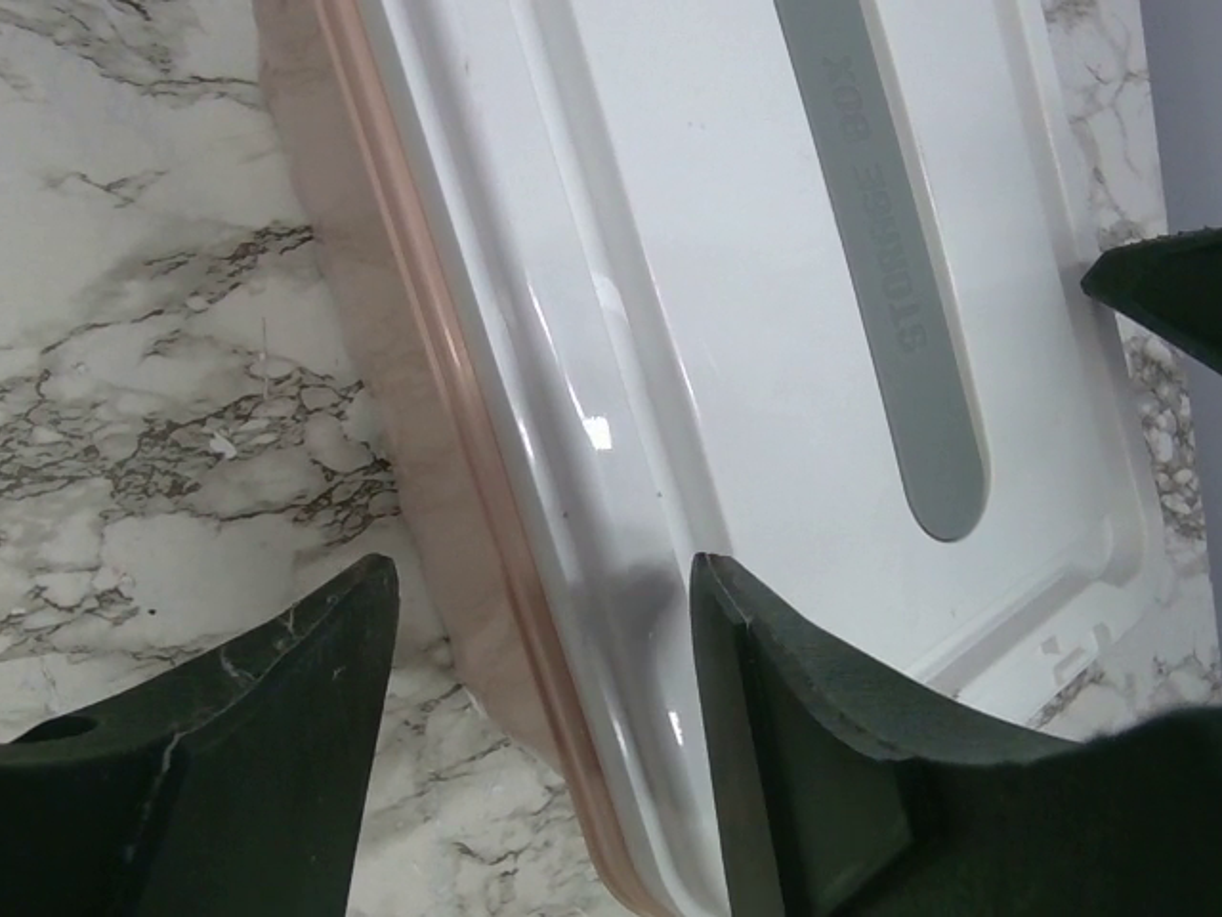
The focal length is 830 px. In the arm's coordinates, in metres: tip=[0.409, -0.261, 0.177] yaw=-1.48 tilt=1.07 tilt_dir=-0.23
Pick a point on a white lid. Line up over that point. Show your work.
White lid: pixel (695, 409)
Spot straight below the gripper: (523, 572)
Error right in the image ~ 0.034 m
Error up in the image ~ 0.033 m
Image right, in the arm's axes = (cos(yaw), sin(yaw)) = (cos(-1.48), sin(-1.48)) = (0.091, -0.996)
Image up, in the arm's axes = (-sin(yaw), cos(yaw)) = (0.996, 0.091)
Move = error right * image right + error up * image up = 0.034 * (0.091, -0.996) + 0.033 * (0.996, 0.091) = (0.036, -0.031) m
Goal = tip + move = (0.409, -0.261) + (0.036, -0.031) = (0.445, -0.292) m
Distance to move = sqrt(0.036**2 + (-0.031)**2) = 0.048 m
Already lined up (within 0.02 m)? 0.048 >= 0.02, so no
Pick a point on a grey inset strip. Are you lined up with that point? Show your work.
Grey inset strip: pixel (846, 58)
Spot straight below the gripper: (523, 572)
Error right in the image ~ 0.080 m
Error up in the image ~ 0.123 m
Image right, in the arm's axes = (cos(yaw), sin(yaw)) = (cos(-1.48), sin(-1.48)) = (0.091, -0.996)
Image up, in the arm's axes = (-sin(yaw), cos(yaw)) = (0.996, 0.091)
Move = error right * image right + error up * image up = 0.080 * (0.091, -0.996) + 0.123 * (0.996, 0.091) = (0.130, -0.068) m
Goal = tip + move = (0.409, -0.261) + (0.130, -0.068) = (0.539, -0.329) m
Distance to move = sqrt(0.130**2 + (-0.068)**2) = 0.147 m
Lined up (within 0.02 m)? 0.147 >= 0.02, so no
